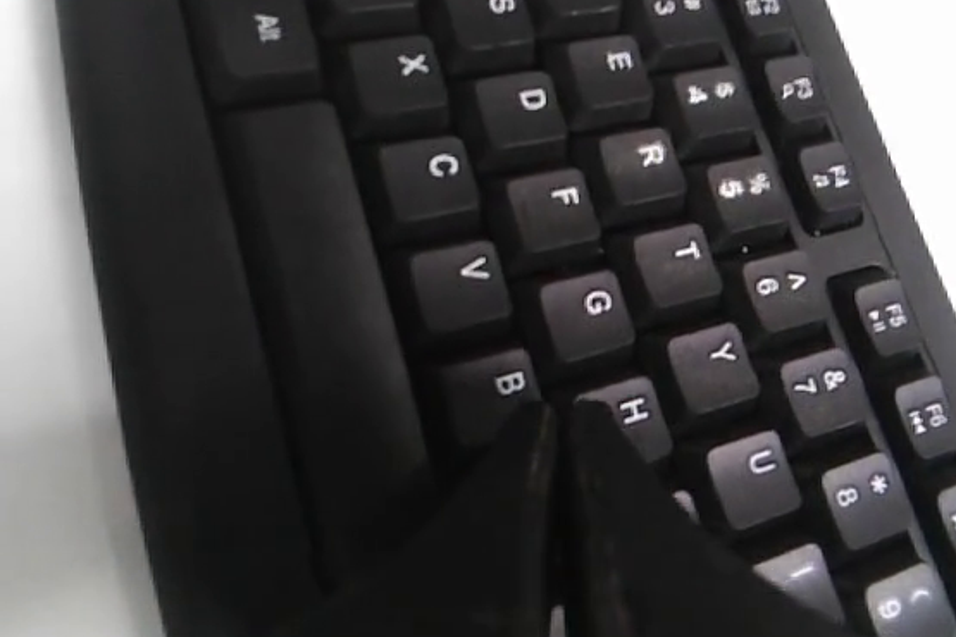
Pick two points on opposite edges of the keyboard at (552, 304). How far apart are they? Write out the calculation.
Real size ≈ 15.0 cm
Edges: (102, 304), (948, 304)
Size in the image = 948 - 102 = 846 px
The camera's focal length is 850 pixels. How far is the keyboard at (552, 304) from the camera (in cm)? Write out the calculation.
Distance from the camera = focal length · real size / size in the image = 850 · 15.0 / 846 = 15.1 cm
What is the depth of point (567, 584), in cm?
10.4
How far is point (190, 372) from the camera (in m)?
0.12
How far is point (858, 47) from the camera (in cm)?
21.3
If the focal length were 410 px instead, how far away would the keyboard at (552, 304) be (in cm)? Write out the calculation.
Distance from the camera = focal length · real size / size in the image = 410 · 15.0 / 846 = 7.3 cm
